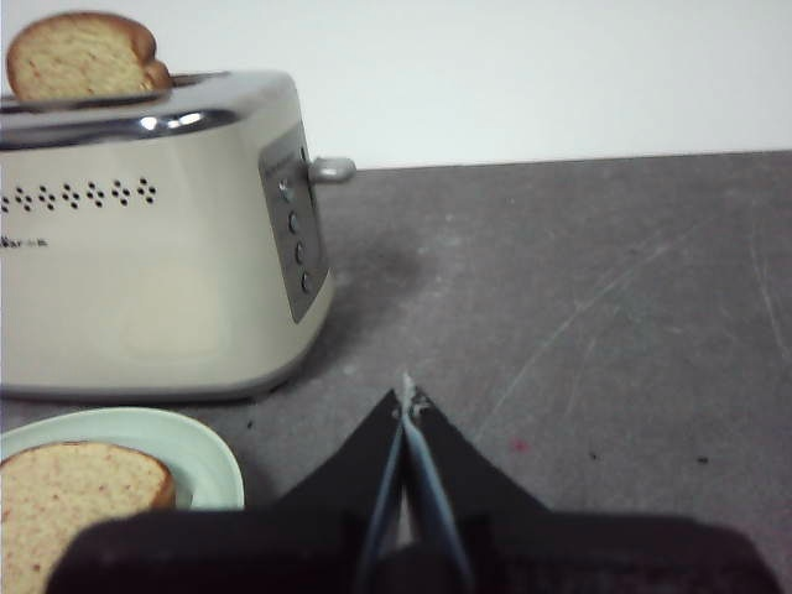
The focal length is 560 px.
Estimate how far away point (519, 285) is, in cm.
45.2
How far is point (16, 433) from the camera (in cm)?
32.0
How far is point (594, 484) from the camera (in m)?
0.27
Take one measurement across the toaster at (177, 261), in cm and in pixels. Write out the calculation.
Real size ≈ 20.8 cm
Endpoints: (177, 74), (177, 400)
Apparent size = 400 - 74 = 326 px
